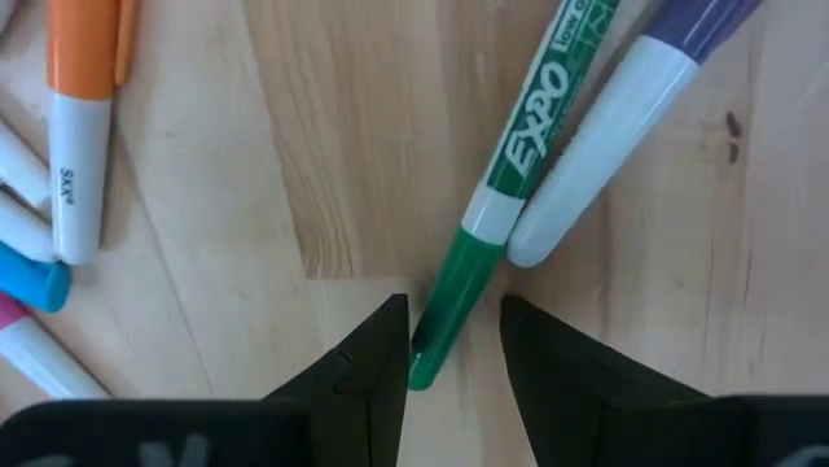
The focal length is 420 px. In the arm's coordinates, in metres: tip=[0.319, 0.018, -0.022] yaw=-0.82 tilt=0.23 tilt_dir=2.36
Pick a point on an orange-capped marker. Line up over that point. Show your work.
Orange-capped marker: pixel (91, 25)
Going straight down, the gripper lands at: (456, 307)
Error right in the image ~ -0.076 m
Error up in the image ~ 0.065 m
Image right, in the arm's axes = (cos(yaw), sin(yaw)) = (cos(-0.82), sin(-0.82)) = (0.682, -0.731)
Image up, in the arm's axes = (-sin(yaw), cos(yaw)) = (0.731, 0.682)
Move = error right * image right + error up * image up = -0.076 * (0.682, -0.731) + 0.065 * (0.731, 0.682) = (-0.004, 0.100) m
Target = tip + move = (0.319, 0.018) + (-0.004, 0.100) = (0.315, 0.118) m
Distance to move = sqrt((-0.004)**2 + 0.100**2) = 0.100 m
Lined up to begin with (within 0.02 m)? 0.100 >= 0.02, so no
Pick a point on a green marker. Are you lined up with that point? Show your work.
Green marker: pixel (577, 30)
Going straight down, the gripper lands at: (456, 307)
Error right in the image ~ 0.019 m
Error up in the image ~ 0.063 m
Image right, in the arm's axes = (cos(yaw), sin(yaw)) = (cos(-0.82), sin(-0.82)) = (0.682, -0.731)
Image up, in the arm's axes = (-sin(yaw), cos(yaw)) = (0.731, 0.682)
Move = error right * image right + error up * image up = 0.019 * (0.682, -0.731) + 0.063 * (0.731, 0.682) = (0.059, 0.029) m
Target = tip + move = (0.319, 0.018) + (0.059, 0.029) = (0.378, 0.047) m
Distance to move = sqrt(0.059**2 + 0.029**2) = 0.066 m
Lined up (within 0.02 m)? 0.066 >= 0.02, so no
